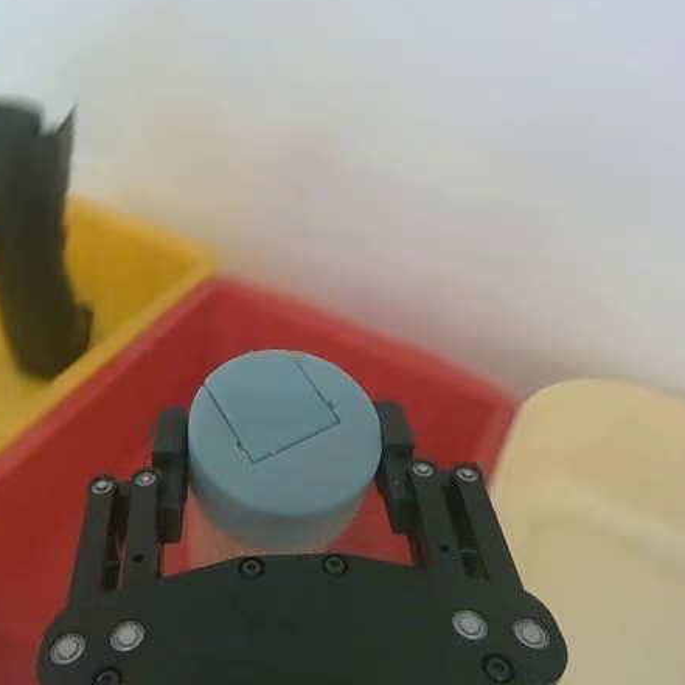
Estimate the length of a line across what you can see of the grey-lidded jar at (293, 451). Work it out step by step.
Physical size ≈ 4.9 cm
Opposite edges: (188, 451), (381, 451)
Apparent size = 381 - 188 = 193 px
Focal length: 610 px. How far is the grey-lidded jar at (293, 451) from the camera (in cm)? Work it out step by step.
Depth = focal length × physical size / apparent size = 610 × 4.9 / 193 = 15.5 cm
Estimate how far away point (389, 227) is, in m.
0.323
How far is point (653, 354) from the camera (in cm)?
27.7
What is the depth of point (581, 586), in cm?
29.1
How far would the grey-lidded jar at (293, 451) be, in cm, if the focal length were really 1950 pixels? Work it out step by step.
Depth = focal length × physical size / apparent size = 1950 × 4.9 / 193 = 49.5 cm
